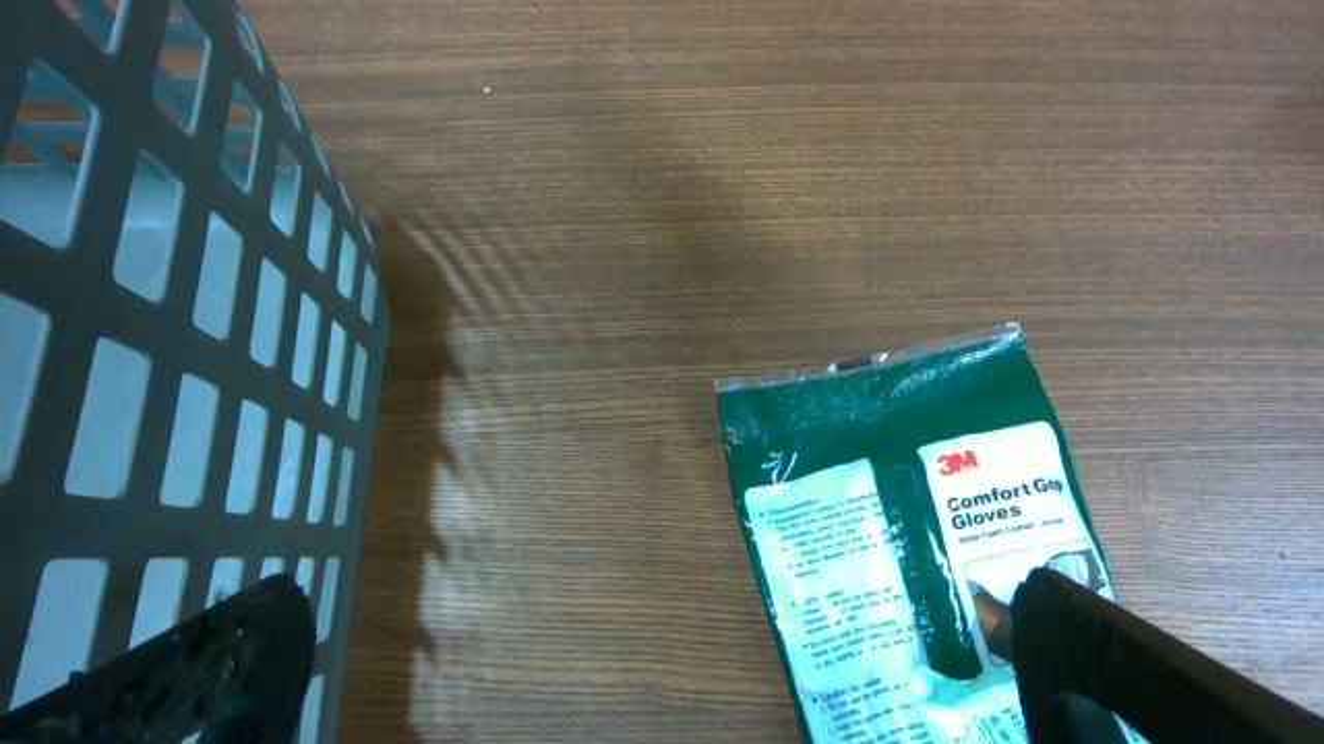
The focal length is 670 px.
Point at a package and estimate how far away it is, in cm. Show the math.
Location: (907, 488)
Opposite edges: (758, 582), (1087, 518)
Apparent span = √((1087 - 758)² + (582 - 518)²) = 335 px
Actual span ≈ 12.9 cm
Depth = focal length · actual span / apparent span = 670 · 12.9 / 335 = 25.8 cm
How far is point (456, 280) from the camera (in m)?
0.301
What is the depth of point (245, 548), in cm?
16.6
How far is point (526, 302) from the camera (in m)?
0.298
